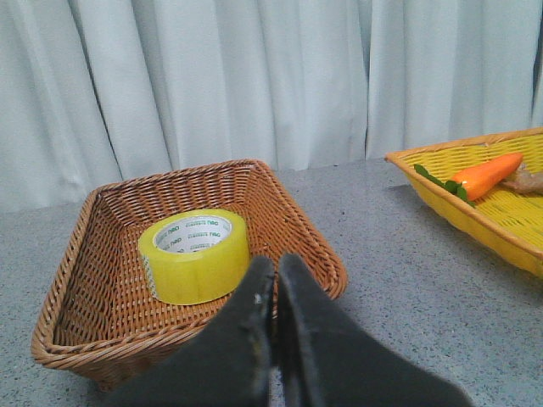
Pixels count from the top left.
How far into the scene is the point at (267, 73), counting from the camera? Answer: Around 0.689 meters.
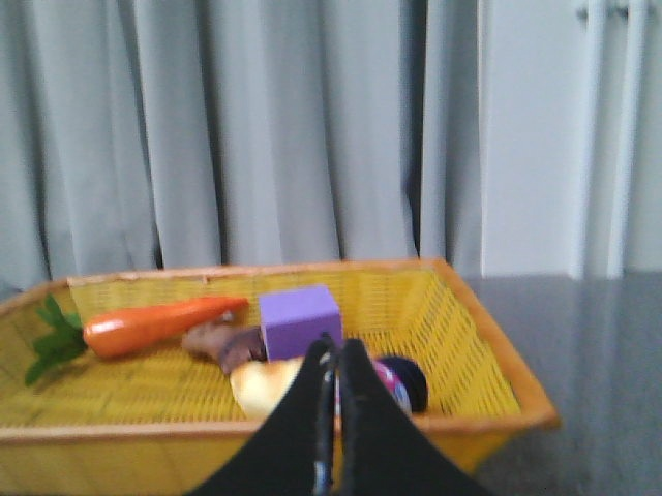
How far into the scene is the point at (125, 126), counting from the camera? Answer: Around 0.633 meters.
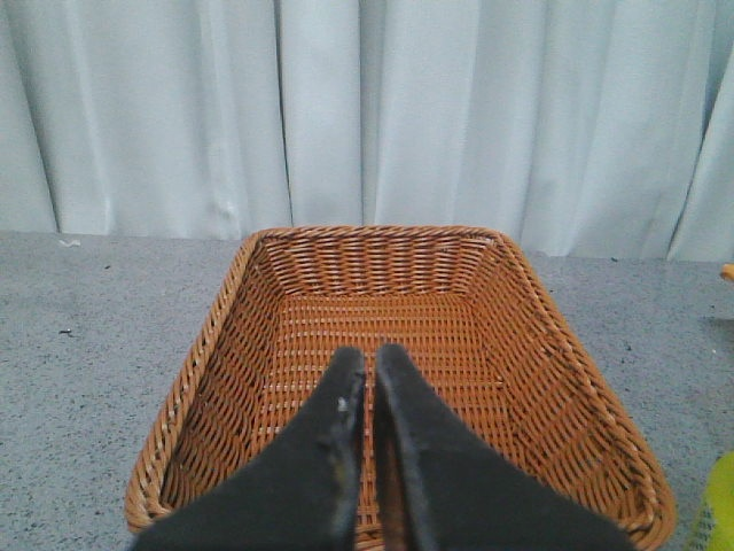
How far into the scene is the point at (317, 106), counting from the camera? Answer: Around 0.581 meters.
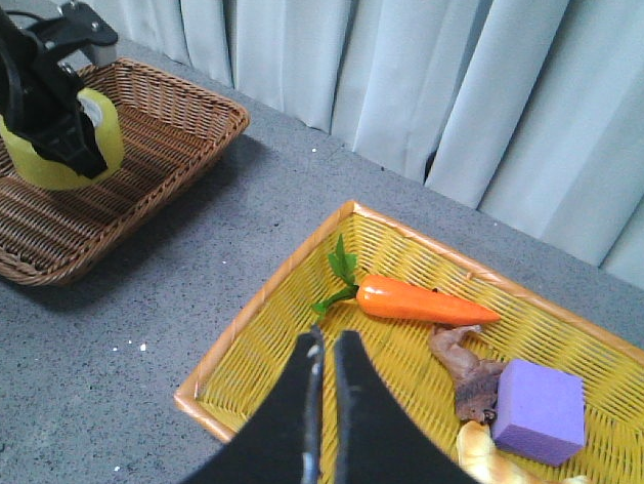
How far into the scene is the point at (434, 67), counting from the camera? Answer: Around 0.560 meters.
